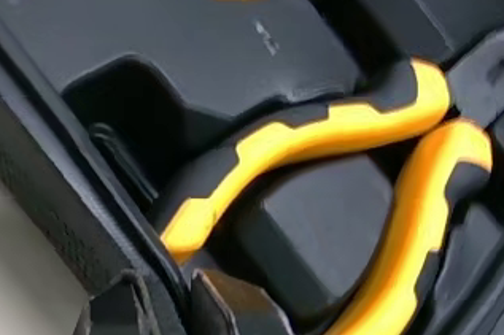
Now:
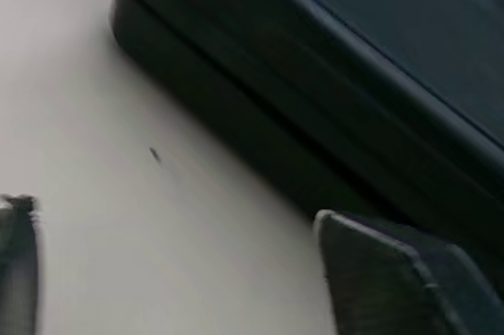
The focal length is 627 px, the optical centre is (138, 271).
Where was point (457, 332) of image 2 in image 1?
on the gripper
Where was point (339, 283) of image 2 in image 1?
on the gripper
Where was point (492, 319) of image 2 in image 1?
on the gripper
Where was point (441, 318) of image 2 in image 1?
on the gripper
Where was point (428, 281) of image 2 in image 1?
on the gripper
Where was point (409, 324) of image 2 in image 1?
on the gripper
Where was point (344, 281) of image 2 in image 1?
on the gripper
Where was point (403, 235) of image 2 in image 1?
on the gripper
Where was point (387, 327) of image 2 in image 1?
on the gripper
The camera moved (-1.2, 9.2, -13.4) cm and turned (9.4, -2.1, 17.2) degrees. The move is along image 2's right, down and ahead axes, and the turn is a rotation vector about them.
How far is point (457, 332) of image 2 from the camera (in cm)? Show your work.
In image 1: it moves with the camera, so can't triangulate
Depth ≈ 6.2 cm
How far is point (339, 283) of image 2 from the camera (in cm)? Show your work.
In image 1: it moves with the camera, so can't triangulate
Depth ≈ 9.0 cm
